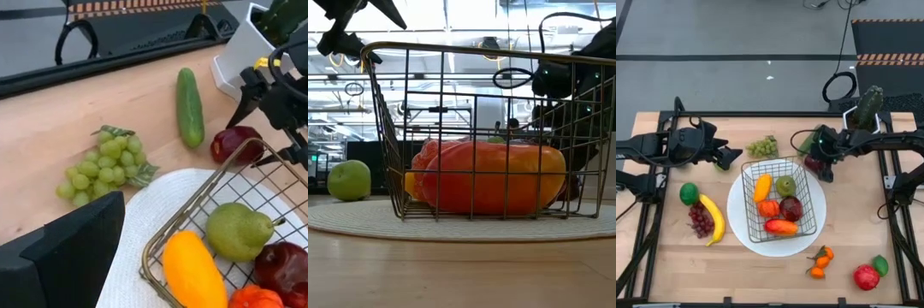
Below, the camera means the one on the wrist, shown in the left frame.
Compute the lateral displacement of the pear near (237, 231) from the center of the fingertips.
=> Right: 4.0 centimeters
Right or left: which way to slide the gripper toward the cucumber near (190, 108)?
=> Left
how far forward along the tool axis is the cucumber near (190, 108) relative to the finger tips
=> 36.4 centimeters
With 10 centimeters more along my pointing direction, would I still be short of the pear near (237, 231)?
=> Yes
